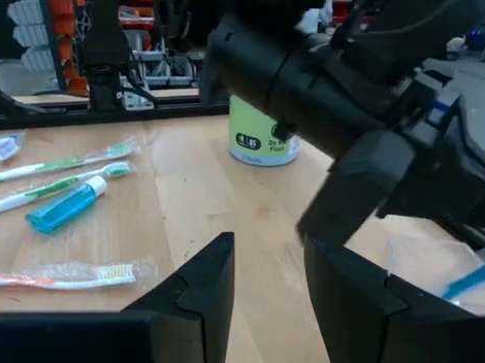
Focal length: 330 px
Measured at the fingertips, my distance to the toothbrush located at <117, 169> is 0.37 m.
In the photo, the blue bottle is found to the left of the gripper.
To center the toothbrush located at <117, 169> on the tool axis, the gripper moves 0.17 m left and 0.08 m down.
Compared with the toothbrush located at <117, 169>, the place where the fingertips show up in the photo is lower.
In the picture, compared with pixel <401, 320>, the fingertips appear higher.
